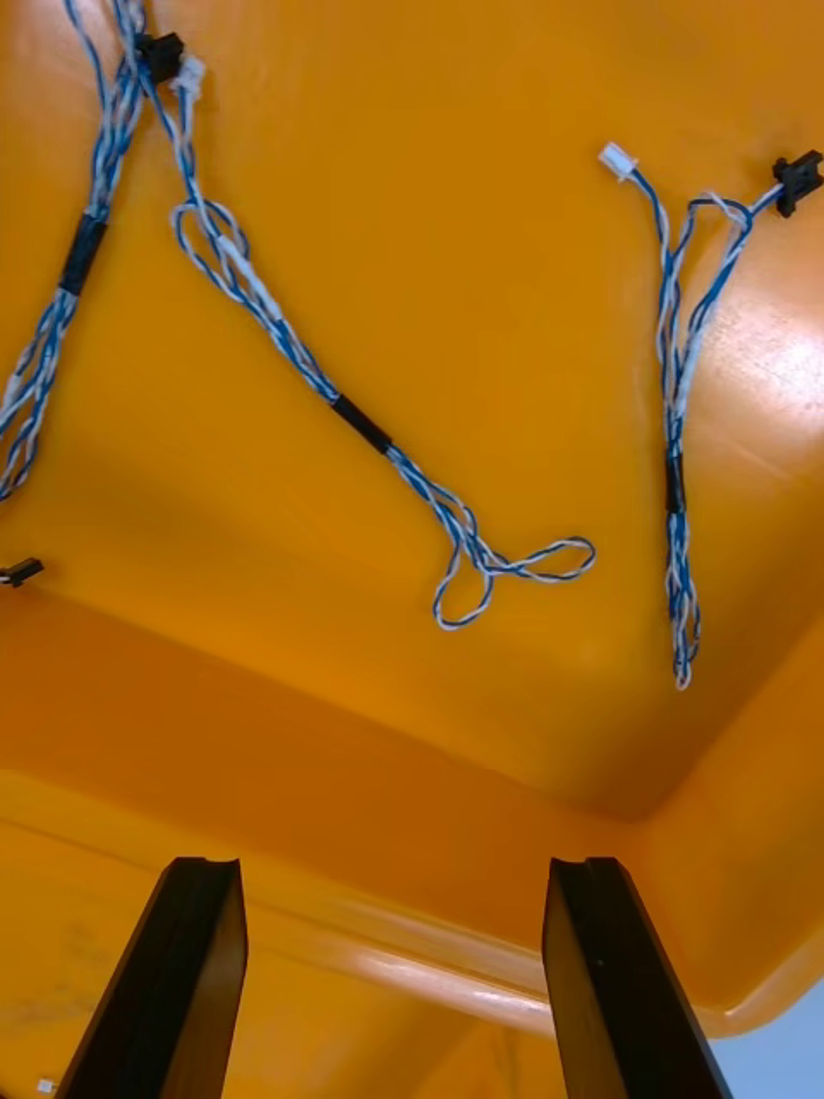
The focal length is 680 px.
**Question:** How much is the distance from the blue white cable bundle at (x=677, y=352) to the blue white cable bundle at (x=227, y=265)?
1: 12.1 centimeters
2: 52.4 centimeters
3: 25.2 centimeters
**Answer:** 1

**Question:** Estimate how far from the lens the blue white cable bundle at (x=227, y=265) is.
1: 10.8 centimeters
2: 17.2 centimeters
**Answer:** 2

